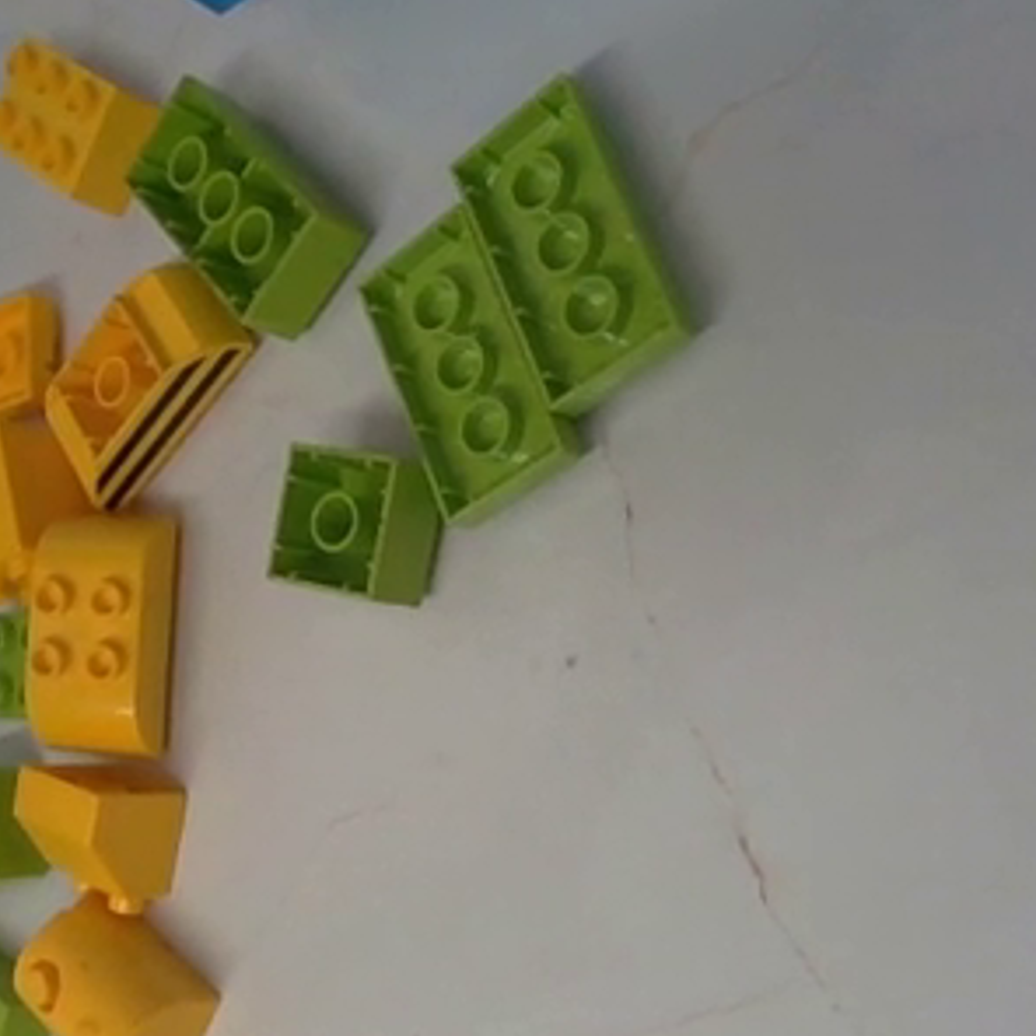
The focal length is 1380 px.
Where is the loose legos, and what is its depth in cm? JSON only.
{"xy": [110, 579], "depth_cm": 34.8}
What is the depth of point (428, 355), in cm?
30.9
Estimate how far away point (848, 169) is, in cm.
25.9
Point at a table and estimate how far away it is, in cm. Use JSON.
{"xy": [985, 754], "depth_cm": 24.1}
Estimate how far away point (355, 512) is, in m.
0.30
